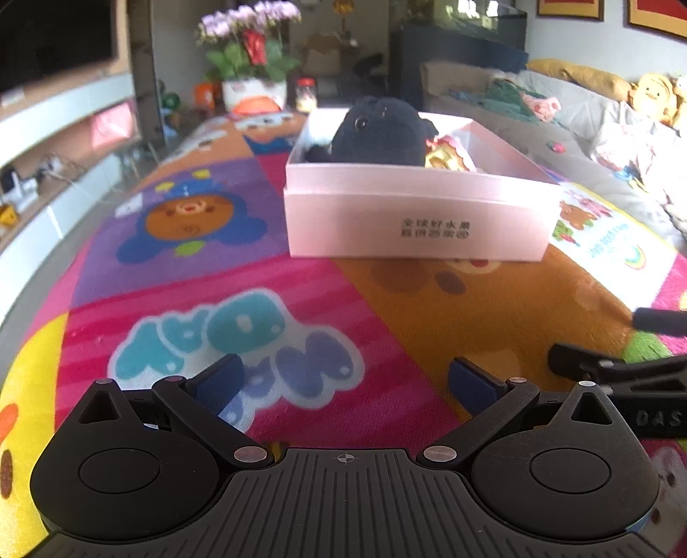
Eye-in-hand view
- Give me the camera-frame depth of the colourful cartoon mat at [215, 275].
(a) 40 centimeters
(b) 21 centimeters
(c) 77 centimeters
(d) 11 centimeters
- b
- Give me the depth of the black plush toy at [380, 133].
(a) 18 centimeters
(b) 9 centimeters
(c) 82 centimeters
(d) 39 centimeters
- a
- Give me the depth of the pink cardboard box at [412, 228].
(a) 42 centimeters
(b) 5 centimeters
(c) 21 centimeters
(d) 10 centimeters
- c
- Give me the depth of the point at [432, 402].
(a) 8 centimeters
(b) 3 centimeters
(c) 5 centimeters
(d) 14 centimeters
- d
